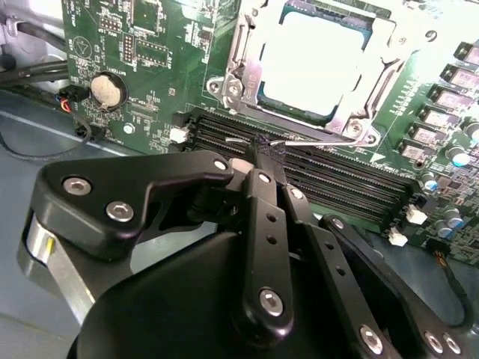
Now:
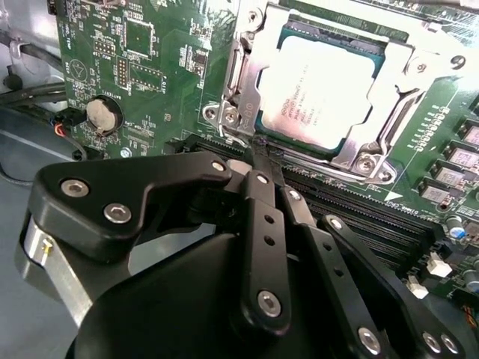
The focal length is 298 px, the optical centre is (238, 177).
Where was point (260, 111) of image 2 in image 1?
[262, 82]
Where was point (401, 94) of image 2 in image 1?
[385, 64]
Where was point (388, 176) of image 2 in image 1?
[373, 139]
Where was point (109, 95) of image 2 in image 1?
[114, 71]
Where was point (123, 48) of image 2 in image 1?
[130, 25]
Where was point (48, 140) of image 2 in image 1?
[47, 119]
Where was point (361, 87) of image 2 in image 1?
[352, 58]
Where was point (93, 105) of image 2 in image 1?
[98, 81]
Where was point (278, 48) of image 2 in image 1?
[280, 23]
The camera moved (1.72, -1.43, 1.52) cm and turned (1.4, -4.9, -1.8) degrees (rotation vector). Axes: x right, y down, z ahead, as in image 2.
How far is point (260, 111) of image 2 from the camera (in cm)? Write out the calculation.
In image 1: (262, 82)
Lens distortion: small
Corrected for the turn = (262, 82) rotated by (-1.4, 4.9, 1.8) degrees = (290, 90)
Parallax in x = 290 - 260 = 30 px
Pixels from centre = 290 - 238 = 52 px
Depth = (focal length × move right - pixels from centre × move ahead) / parallax = (298 × 1.72 - 52 × 1.52) / 30 = (512.56 - 79.04) / 30 = 433.52 / 30 = 14.5 cm
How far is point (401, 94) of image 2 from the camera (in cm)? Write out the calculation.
In image 1: (385, 64)
Lens distortion: small
Corrected for the turn = (385, 64) rotated by (-1.4, 4.9, 1.8) degrees = (420, 72)
Parallax in y = 72 - 94 = -22 px
Pixels from centre = 72 - 177 = -105 px
Depth = (focal length × move down - pixels from centre × move ahead) / parallax = (298 × (-1.43) - (-105) × 1.52) / (-22) = (-426.14 - (-159.6)) / (-22) = -266.54 / (-22) = 12.1 cm
